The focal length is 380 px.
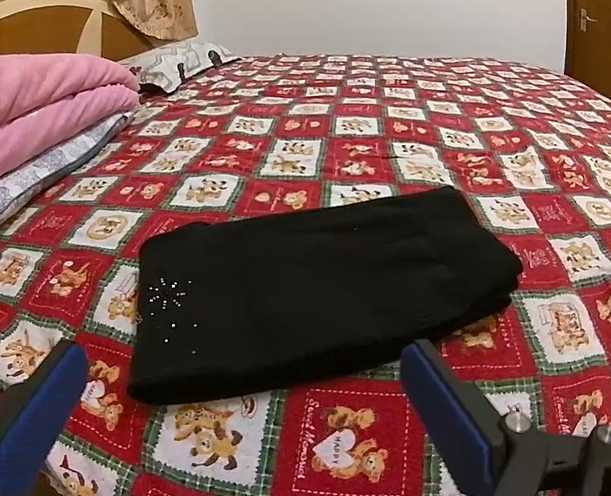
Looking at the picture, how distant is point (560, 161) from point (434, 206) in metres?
0.395

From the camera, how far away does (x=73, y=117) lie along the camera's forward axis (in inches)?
21.06

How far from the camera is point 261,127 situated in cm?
64.6

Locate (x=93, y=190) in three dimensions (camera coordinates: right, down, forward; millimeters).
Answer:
(-304, -83, 475)

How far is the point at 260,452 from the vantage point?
21.8 centimetres

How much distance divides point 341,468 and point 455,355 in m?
0.117

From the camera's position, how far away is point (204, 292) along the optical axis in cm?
28.4

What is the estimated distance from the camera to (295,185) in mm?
470

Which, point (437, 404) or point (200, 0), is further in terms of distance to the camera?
point (200, 0)

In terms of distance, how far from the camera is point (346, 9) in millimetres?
1880

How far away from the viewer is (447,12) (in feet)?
6.038

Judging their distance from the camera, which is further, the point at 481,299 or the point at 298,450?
the point at 481,299

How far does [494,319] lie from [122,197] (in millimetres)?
454

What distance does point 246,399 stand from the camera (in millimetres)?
245

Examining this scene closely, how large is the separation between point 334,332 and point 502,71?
138.9 cm

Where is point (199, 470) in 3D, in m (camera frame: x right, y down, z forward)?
(-0.063, 0.147, 0.208)

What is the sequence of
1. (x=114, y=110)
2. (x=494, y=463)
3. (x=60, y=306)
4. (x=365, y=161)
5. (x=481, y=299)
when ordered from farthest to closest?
(x=114, y=110) > (x=365, y=161) > (x=60, y=306) > (x=481, y=299) > (x=494, y=463)

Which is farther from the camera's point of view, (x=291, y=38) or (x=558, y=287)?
(x=291, y=38)

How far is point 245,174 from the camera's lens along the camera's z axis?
0.492 metres

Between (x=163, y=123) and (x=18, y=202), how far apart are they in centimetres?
36.2

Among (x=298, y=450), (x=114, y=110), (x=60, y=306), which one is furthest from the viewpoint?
(x=114, y=110)

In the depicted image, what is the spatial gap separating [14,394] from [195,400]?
185 mm

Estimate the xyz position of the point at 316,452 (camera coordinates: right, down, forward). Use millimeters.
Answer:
(12, 131, 217)
